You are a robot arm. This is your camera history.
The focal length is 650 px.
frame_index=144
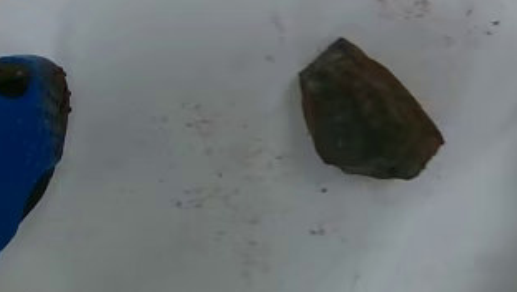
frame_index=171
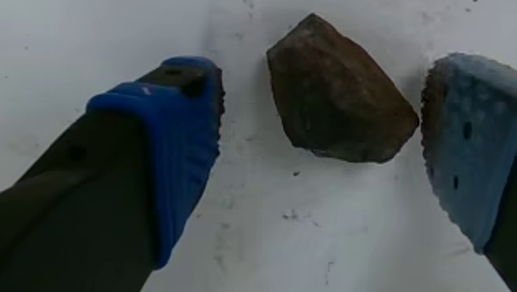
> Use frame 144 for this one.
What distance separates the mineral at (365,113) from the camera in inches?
About 4.3 inches.
